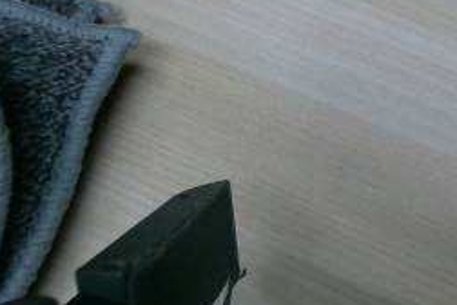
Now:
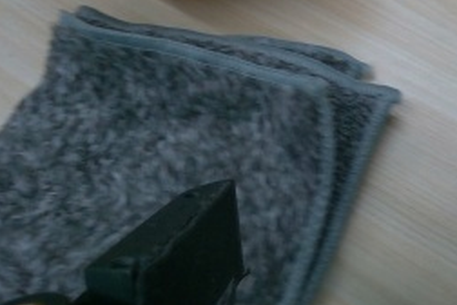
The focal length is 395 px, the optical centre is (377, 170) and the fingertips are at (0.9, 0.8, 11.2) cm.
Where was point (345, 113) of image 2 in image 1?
[55, 66]
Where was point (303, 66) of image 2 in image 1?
out of view
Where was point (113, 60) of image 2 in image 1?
out of view
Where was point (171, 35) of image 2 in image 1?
out of view
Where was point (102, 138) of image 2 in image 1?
out of view
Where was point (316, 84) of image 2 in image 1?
[9, 31]
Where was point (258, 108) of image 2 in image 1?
out of view
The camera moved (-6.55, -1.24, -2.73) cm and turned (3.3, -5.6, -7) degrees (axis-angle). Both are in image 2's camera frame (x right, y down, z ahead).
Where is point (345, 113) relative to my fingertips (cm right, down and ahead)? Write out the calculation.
Match in image 1: (55, 66)
Lens distortion: small
With the camera's turn undone = (55, 66) rotated by (-3.3, 5.6, 7) degrees = (131, 63)
Shift in x = 131 − 345 = -214 px
Pixels from centre = 131 − 377 = -246 px
Depth = (focal length × move right − pixels from centre × move ahead) / shift = (395 × (-6.55) − (-246) × (-2.73)) / (-214) = (-2587.25 − 671.58) / (-214) = -3258.83 / (-214) = 15.2 cm
Right of the camera = (x − centre x) × depth / focal length = (345 − 377) × 15.2 / 395 = -1.2 cm
Down from the camera = (y − centre y) × depth / focal length = (113 − 170) × 15.2 / 395 = -2.2 cm
Offset = (right, down, depth) − fingertips = (-1.2, -2.2, 15.2) − (0.9, 0.8, 11.2) = (-2.1, -3.0, 4.0) cm
Between the fingers? no
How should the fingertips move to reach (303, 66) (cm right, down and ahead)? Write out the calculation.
Match in image 1: out of view, so can't triangulate
Depth by eye ≈ 15.9 cm
Right of the camera = (x − centre x) × depth / focal length = (303 − 377) × 15.9 / 395 = -3.0 cm
Down from the camera = (y − centre y) × depth / focal length = (66 − 170) × 15.9 / 395 = -4.2 cm
Offset = (right, down, depth) − fingertips = (-3.0, -4.2, 15.9) − (0.9, 0.8, 11.2) = (-3.9, -5.0, 4.7) cm
Between the fingers? no
